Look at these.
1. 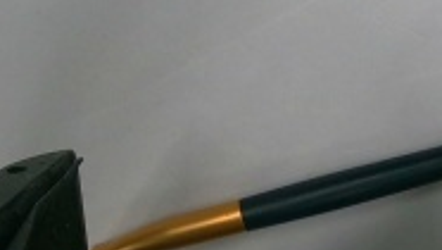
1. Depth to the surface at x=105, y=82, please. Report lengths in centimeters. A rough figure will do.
I'd say 12 centimetres.
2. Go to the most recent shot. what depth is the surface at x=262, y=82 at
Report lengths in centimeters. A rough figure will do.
Approximately 11 centimetres.
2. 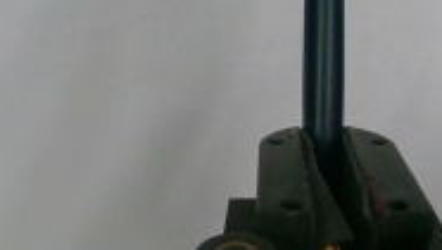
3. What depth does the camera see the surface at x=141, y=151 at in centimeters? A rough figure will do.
The surface at x=141, y=151 sits about 17 centimetres away.
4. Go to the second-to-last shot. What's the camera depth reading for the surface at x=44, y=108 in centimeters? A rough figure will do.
About 12 centimetres from the camera.
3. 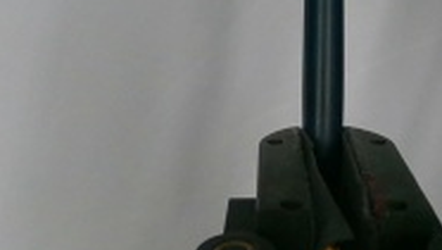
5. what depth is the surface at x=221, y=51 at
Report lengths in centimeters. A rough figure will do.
I'd estimate 19 centimetres.
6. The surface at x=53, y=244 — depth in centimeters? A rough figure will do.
21 centimetres or so.
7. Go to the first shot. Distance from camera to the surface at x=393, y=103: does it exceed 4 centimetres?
Yes
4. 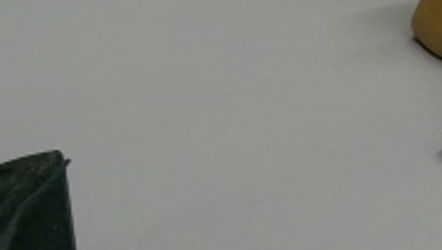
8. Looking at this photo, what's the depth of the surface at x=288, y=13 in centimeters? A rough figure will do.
The depth is 36 centimetres.
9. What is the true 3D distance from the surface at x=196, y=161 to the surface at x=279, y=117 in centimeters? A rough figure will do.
Roughly 5 centimetres in a straight line.
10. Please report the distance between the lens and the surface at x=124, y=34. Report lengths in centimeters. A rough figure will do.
About 31 centimetres from the camera.
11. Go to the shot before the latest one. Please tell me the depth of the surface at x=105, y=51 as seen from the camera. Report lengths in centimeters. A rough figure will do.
Close to 19 centimetres.
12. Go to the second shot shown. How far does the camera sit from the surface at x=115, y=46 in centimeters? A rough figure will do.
Roughly 17 centimetres from the viewpoint.
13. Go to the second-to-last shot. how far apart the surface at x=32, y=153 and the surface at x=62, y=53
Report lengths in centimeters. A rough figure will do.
~4 centimetres
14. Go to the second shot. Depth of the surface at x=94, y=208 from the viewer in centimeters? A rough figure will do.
The depth is 18 centimetres.
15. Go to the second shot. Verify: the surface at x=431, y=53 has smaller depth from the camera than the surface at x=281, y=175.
No
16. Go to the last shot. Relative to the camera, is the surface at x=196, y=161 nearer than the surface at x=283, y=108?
Yes
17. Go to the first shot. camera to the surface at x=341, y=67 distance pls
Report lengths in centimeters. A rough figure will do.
The camera is 11 centimetres from the surface at x=341, y=67.
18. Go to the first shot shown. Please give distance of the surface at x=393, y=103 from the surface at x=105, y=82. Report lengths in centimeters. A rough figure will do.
My estimate is 6 centimetres.
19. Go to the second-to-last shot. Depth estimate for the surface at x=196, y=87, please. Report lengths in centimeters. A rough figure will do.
19 centimetres, roughly.
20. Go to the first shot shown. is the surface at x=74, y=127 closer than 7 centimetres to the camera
No
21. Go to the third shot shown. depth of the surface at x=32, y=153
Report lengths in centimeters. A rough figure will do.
About 20 centimetres from the camera.
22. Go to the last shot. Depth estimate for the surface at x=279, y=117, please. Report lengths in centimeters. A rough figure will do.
Close to 26 centimetres.
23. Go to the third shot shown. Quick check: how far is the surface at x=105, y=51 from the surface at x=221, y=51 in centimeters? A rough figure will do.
Looks like 4 centimetres.
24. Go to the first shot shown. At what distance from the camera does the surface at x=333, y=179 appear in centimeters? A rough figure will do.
Around 11 centimetres.
